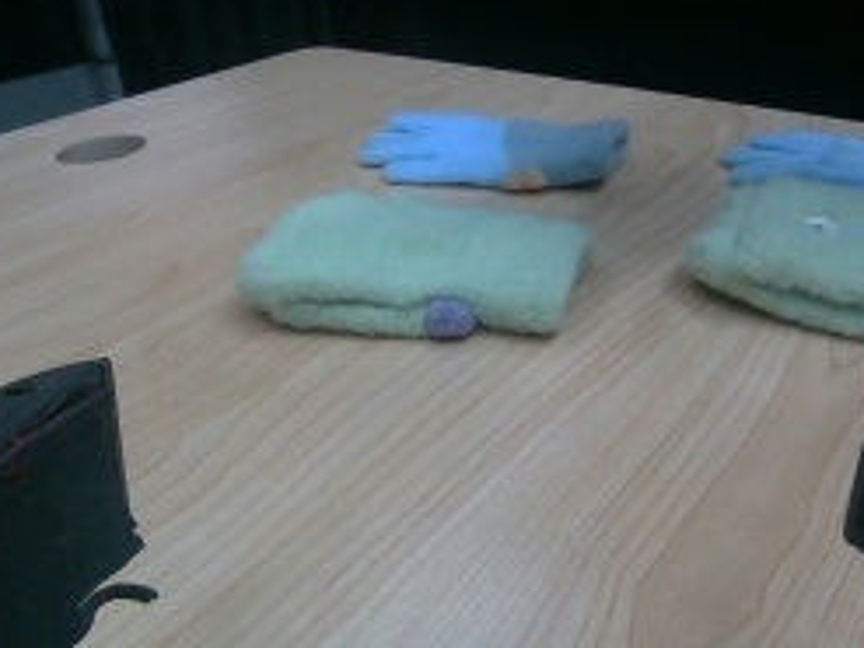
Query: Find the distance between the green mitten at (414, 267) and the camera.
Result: The camera sees the green mitten at (414, 267) at a depth of 24.8 cm.
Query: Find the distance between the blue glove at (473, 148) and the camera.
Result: The camera sees the blue glove at (473, 148) at a depth of 36.8 cm.
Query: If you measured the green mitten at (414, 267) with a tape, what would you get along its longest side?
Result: The object referred to as the green mitten at (414, 267) is roughly 10.7 cm long.
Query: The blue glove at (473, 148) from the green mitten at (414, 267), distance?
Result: Straight-line distance, the blue glove at (473, 148) to the green mitten at (414, 267): 14.3 cm.
